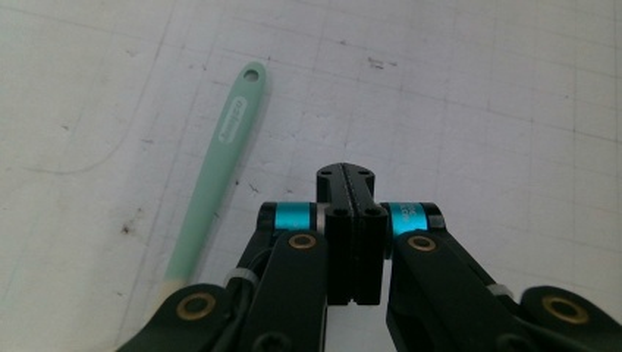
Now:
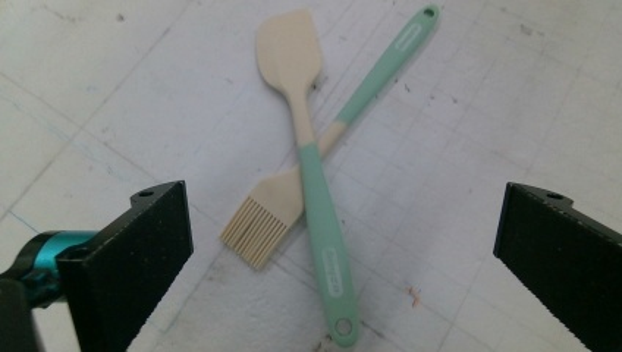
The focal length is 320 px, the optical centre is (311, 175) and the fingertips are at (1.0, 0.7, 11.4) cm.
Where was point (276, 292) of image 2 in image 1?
out of view
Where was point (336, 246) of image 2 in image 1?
out of view
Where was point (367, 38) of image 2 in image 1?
[181, 132]
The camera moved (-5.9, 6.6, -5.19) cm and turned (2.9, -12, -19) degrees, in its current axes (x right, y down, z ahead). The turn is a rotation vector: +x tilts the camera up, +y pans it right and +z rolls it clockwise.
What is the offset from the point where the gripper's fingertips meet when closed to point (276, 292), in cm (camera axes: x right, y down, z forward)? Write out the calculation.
Match in image 1: out of view, so can't triangulate
Depth ≈ 17.5 cm
Right of the camera = (x − centre x) × depth / focal length = (276 − 311) × 17.5 / 320 = -1.9 cm
Down from the camera = (y − centre y) × depth / focal length = (292 − 175) × 17.5 / 320 = 6.4 cm
Offset = (right, down, depth) − fingertips = (-1.9, 6.4, 17.5) − (1.0, 0.7, 11.4) = (-2.9, 5.7, 6.1) cm
Between the fingers? no
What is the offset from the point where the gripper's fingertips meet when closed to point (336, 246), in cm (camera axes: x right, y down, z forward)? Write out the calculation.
Match in image 1: out of view, so can't triangulate
Depth ≈ 16.9 cm
Right of the camera = (x − centre x) × depth / focal length = (336 − 311) × 16.9 / 320 = 1.3 cm
Down from the camera = (y − centre y) × depth / focal length = (246 − 175) × 16.9 / 320 = 3.7 cm
Offset = (right, down, depth) − fingertips = (1.3, 3.7, 16.9) − (1.0, 0.7, 11.4) = (0.3, 3.0, 5.5) cm
Between the fingers? no
